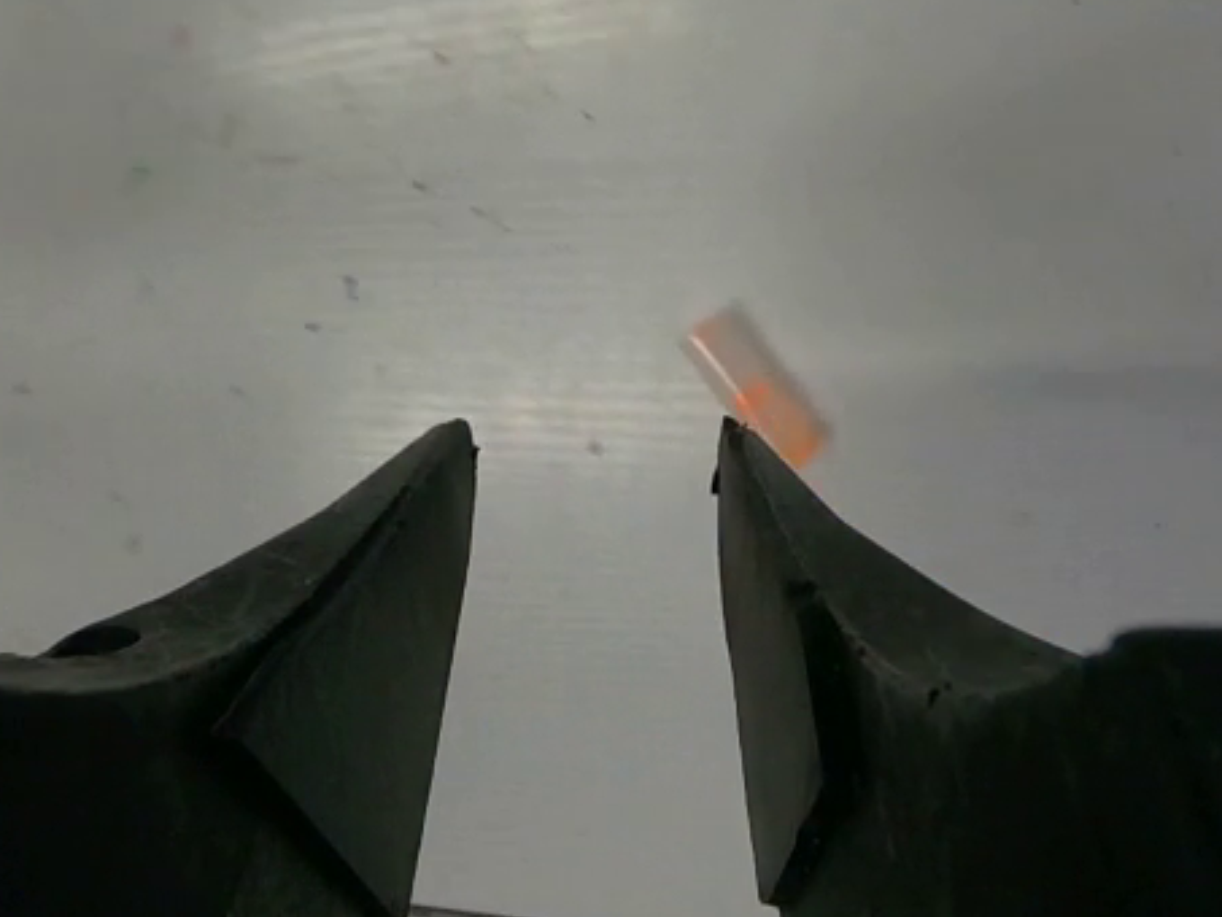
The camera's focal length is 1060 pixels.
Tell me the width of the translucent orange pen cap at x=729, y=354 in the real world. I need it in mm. 16 millimetres
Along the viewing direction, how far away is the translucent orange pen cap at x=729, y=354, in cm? 25.1 centimetres
